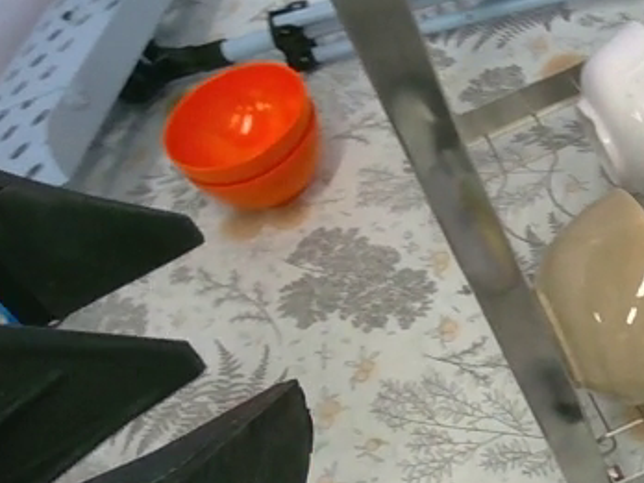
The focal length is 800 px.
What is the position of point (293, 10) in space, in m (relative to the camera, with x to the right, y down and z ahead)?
(-0.020, -0.197, 0.724)

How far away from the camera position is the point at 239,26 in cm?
84.9

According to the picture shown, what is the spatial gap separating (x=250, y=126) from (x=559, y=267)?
33.6cm

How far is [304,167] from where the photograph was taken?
2.056ft

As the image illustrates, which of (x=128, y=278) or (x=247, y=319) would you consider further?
(x=247, y=319)

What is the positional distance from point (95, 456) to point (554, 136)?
40.0 centimetres

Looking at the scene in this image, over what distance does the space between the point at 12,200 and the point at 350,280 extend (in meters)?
0.310

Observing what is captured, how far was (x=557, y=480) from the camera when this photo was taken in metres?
0.437

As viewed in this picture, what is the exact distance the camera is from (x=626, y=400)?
0.366m

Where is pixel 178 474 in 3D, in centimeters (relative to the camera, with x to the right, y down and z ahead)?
(-1.7, 2.9, 10.3)

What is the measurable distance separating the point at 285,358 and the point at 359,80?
10.92 inches

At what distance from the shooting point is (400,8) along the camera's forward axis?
0.229 meters

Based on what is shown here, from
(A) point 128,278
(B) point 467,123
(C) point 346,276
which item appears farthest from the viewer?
(C) point 346,276

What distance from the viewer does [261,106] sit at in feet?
2.128

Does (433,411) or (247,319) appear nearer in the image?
(433,411)

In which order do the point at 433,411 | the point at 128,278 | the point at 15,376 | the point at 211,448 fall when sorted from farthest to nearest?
the point at 433,411, the point at 128,278, the point at 15,376, the point at 211,448

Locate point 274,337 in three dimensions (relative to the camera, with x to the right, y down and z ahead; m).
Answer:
(-0.031, 0.069, 0.588)

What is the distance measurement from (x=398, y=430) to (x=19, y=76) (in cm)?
59.5

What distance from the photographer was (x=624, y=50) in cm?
43.4

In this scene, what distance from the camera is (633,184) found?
1.464 feet

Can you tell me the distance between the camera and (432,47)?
72.0 cm

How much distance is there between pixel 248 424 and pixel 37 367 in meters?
0.130

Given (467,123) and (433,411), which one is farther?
(467,123)
